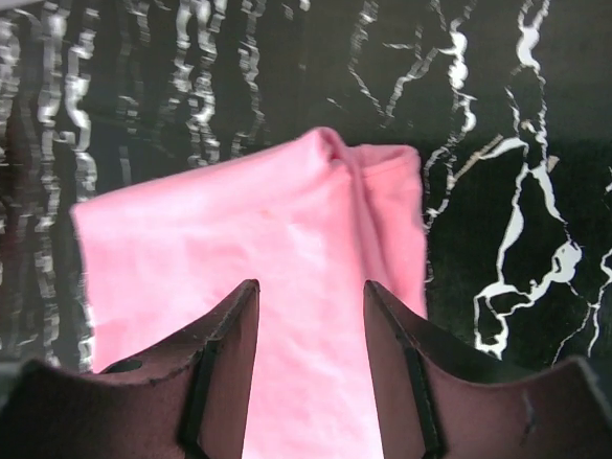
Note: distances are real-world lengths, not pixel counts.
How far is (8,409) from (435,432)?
0.06m

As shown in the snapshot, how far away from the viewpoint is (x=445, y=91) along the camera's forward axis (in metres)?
0.22

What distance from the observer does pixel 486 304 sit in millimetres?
214

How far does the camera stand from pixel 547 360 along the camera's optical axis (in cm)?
20.2

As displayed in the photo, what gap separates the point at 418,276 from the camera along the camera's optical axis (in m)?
0.22

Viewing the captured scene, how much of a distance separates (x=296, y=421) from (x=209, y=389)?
0.576ft

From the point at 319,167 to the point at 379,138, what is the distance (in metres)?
0.05

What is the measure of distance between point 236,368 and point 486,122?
17.8cm

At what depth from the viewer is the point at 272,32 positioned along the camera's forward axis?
0.27 m

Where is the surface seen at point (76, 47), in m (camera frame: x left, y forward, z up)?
(0.195, 0.353, 0.155)

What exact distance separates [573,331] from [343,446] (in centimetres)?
13.4

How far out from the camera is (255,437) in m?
0.25

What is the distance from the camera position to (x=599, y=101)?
188 millimetres

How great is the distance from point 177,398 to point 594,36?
0.23 meters

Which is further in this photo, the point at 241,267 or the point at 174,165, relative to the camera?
the point at 174,165

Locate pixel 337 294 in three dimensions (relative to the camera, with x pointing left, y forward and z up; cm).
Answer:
(-1.7, 22.4, -3.6)

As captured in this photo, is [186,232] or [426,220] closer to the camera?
[426,220]

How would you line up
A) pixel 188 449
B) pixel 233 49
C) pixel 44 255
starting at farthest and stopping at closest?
pixel 44 255 > pixel 233 49 > pixel 188 449

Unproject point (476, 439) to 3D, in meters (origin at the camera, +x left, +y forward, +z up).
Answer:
(-0.023, 0.054, -0.029)

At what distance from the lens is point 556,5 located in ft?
0.64

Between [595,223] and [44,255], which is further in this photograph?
[44,255]

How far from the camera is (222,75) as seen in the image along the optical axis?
0.936 ft

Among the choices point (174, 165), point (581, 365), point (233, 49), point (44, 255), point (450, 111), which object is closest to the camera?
point (581, 365)
